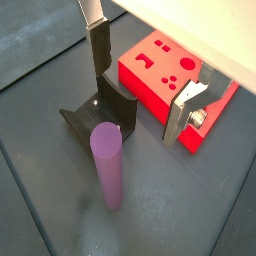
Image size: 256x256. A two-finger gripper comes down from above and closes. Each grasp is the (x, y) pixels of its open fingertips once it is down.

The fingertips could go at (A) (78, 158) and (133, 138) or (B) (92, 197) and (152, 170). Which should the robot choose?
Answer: A

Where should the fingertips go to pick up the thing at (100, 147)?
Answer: [[85, 163], [131, 152]]

